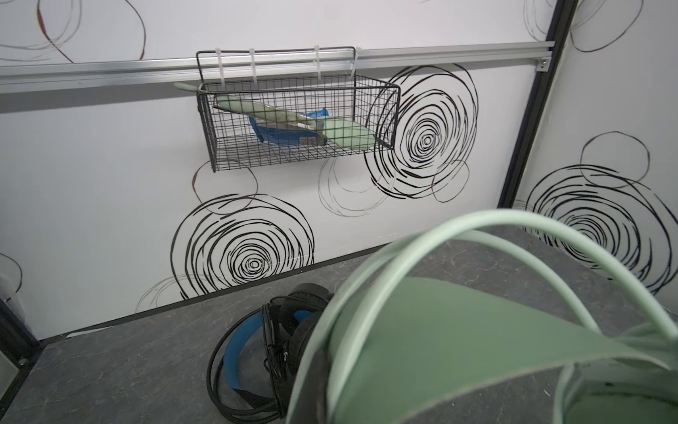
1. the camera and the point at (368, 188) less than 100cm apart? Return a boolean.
True
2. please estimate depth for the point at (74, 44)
37.2cm
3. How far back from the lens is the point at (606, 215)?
62.5cm
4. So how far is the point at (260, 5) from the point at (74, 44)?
27.1cm
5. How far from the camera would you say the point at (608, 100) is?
58.6cm
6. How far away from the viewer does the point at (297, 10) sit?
44.5cm
